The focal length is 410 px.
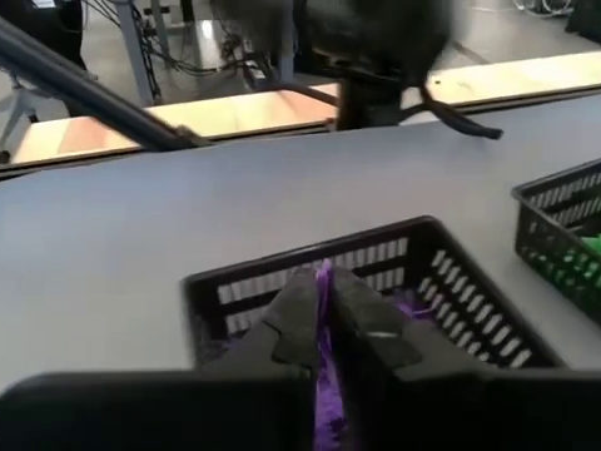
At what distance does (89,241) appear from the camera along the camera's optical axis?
0.31 metres

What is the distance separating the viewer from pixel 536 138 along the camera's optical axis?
0.40m

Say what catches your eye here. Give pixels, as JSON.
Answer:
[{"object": "mesh tray", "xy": [383, 271]}, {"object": "thin purple plastic trinket", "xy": [322, 328]}]

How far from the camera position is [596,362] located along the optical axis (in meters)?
0.24

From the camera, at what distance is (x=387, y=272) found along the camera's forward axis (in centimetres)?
25.7

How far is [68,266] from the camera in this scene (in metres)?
0.29

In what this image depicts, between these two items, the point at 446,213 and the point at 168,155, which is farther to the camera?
the point at 168,155

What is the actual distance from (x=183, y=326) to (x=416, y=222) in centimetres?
15.9

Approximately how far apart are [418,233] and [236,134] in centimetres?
23.2

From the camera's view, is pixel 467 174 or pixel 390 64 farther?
pixel 467 174

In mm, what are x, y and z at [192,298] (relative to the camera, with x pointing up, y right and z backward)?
(-39, -58, -213)

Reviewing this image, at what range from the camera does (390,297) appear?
0.862 ft

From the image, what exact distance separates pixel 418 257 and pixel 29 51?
275mm

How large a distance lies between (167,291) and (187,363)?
59 millimetres

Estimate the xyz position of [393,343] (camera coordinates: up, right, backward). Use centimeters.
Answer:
(-1.9, 1.5, -6.7)

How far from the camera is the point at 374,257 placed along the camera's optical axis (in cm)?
24.6

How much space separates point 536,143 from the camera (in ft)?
1.28

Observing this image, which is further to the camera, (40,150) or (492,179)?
(40,150)
